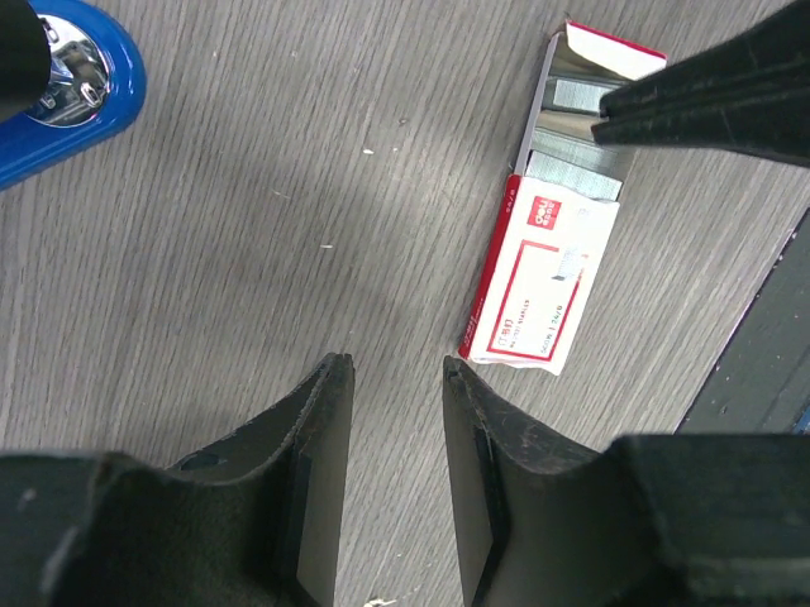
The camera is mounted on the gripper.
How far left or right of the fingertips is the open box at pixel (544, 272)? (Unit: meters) Right 0.052 m.
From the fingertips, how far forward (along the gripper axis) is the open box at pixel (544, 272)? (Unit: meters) 0.039 m.
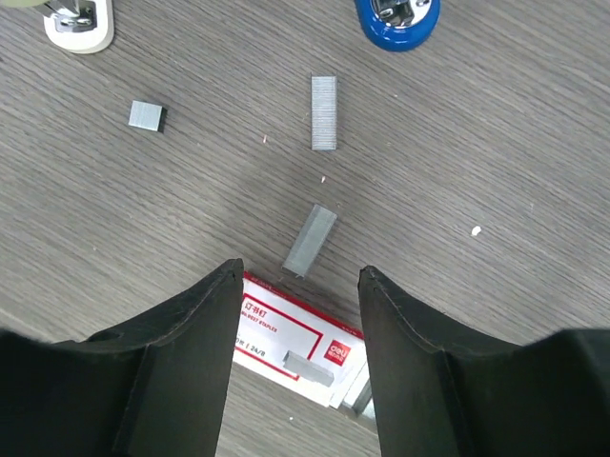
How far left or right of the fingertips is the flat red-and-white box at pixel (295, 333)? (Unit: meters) Left 0.002 m.
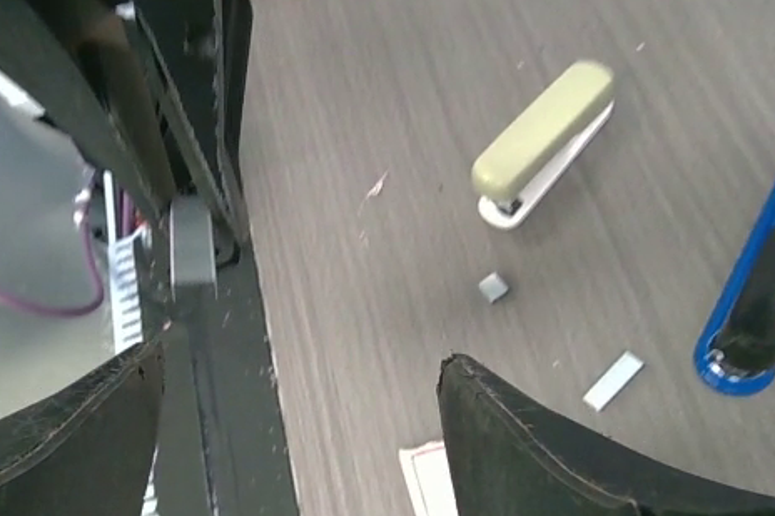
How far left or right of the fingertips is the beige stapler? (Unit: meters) Right 0.131 m.
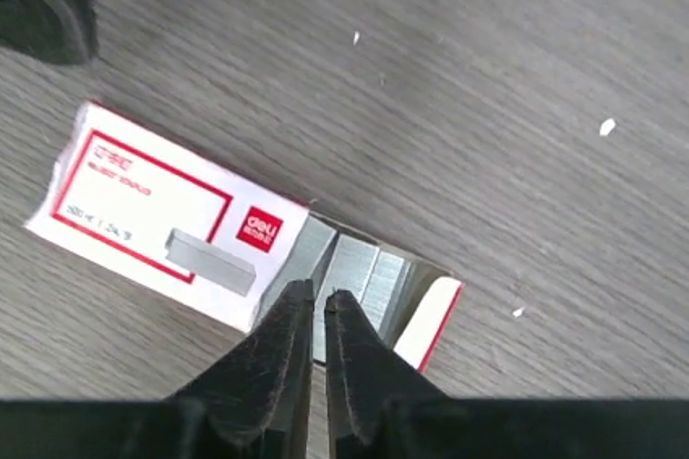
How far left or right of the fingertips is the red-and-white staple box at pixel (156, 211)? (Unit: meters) Left 0.044 m.
